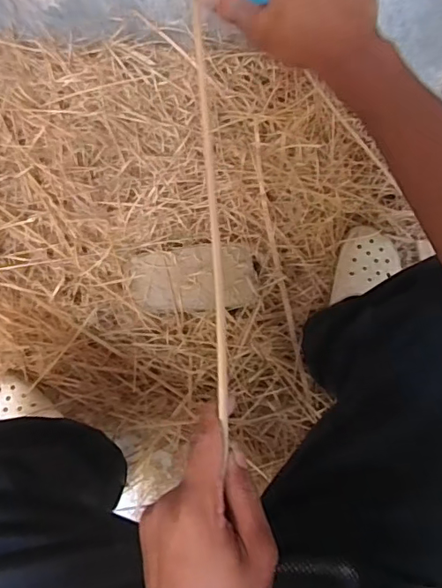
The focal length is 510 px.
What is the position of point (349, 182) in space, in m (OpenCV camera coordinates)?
(0.218, -0.192, 0.876)

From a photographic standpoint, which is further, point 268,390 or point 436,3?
point 268,390

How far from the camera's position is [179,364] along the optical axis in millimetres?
831

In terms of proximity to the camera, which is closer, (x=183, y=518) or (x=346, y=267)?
(x=183, y=518)

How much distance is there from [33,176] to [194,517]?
0.751 m

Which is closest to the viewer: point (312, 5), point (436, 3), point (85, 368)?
point (312, 5)

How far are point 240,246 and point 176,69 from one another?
1.068 ft

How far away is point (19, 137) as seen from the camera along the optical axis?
36.10 inches

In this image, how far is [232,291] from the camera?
837mm

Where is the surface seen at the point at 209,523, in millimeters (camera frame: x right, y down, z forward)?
(-7, 126, 285)

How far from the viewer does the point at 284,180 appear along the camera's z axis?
849 mm

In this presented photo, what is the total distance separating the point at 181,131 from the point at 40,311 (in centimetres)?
37.8

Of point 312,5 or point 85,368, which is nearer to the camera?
point 312,5

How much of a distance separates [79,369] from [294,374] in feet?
1.167

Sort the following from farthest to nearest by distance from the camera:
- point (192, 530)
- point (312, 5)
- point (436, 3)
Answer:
1. point (436, 3)
2. point (312, 5)
3. point (192, 530)

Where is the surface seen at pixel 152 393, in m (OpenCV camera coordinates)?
(-0.116, 0.164, 0.849)

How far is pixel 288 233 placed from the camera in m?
0.871

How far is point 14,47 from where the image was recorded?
35.31 inches

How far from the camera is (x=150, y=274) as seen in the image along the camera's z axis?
2.836ft

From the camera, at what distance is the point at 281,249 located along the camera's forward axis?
87.8 cm

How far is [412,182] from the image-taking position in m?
0.387

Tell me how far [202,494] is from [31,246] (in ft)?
2.164

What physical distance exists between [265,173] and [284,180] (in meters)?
0.036
